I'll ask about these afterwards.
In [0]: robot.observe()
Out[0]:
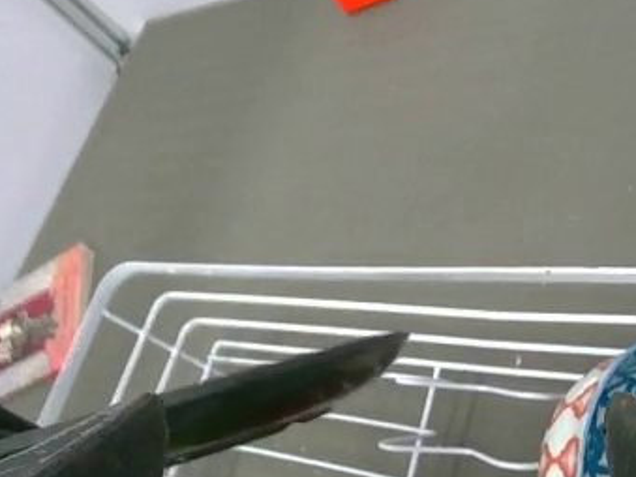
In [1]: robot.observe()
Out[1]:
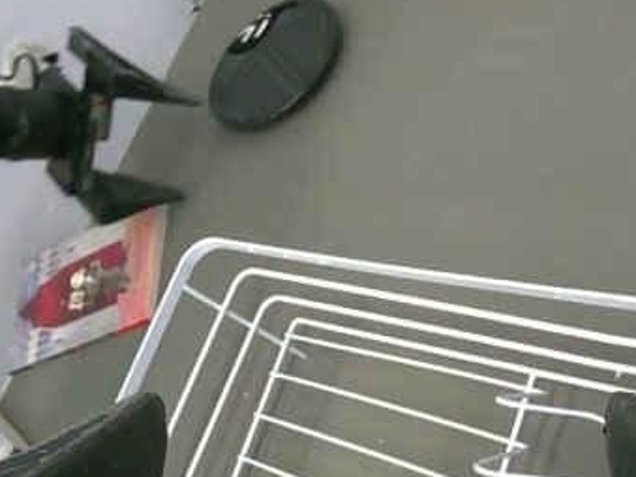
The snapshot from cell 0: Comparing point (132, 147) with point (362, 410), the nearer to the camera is point (362, 410).
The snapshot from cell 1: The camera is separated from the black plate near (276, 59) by 28.3in.
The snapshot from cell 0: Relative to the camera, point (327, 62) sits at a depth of 27.3in.
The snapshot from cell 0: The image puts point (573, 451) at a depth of 9.8in.
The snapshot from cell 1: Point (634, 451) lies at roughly 4.8in from the camera.
